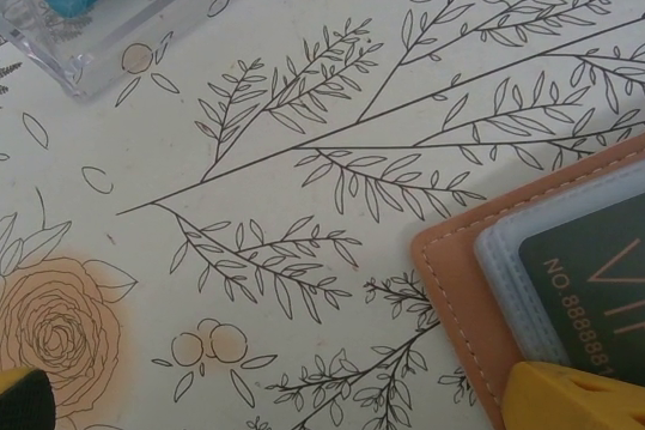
Q1. Suppose a check flags an error unless the dark green card seen at (590, 266) sits right of the gripper from the camera's view. Would the check pass?
A1. yes

Q2. If the card holder seen at (460, 294) is the target, which direction of camera turn would worsen the aim, left or right?
A2. left

Q3. When the gripper slides sideways to push the dark green card seen at (590, 266), which side of the gripper trails, right or left, from the camera's view?
A3. left

